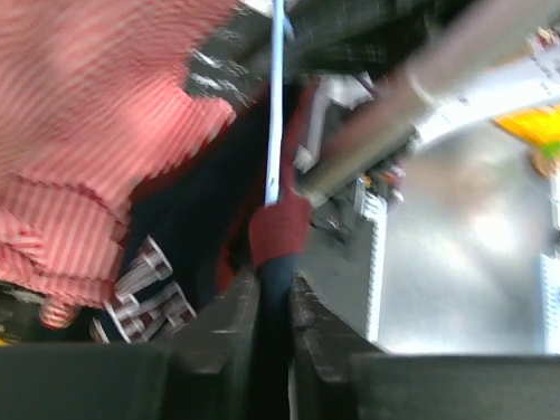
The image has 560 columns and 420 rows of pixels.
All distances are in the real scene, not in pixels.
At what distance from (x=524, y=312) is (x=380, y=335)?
287 millimetres

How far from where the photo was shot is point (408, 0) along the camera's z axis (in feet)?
0.607

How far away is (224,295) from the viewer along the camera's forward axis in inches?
4.34

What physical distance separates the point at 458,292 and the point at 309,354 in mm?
639

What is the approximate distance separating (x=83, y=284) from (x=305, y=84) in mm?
256

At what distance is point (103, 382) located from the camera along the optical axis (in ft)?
0.104

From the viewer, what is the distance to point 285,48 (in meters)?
0.213

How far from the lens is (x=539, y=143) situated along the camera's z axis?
80.6cm

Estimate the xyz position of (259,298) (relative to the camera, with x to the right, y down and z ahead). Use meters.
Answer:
(-0.005, 0.024, 0.117)

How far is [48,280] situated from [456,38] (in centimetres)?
35.2

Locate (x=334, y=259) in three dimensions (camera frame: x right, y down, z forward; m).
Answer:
(0.073, 0.066, 0.579)

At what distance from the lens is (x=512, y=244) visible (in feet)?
2.384

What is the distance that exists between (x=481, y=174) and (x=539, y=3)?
2.166 ft

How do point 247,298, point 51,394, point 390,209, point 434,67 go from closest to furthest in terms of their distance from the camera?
point 51,394
point 247,298
point 434,67
point 390,209

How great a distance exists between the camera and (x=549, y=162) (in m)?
0.794

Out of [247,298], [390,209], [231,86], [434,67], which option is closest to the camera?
[247,298]

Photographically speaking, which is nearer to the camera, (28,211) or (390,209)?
(28,211)

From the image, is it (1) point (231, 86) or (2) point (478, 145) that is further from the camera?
(2) point (478, 145)

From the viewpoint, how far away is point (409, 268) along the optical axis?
62.7 centimetres

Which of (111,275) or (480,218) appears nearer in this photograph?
(111,275)

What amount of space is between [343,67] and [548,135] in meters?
0.726

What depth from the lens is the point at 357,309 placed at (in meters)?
0.571

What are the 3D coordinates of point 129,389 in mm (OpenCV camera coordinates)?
(-11, 13, 31)
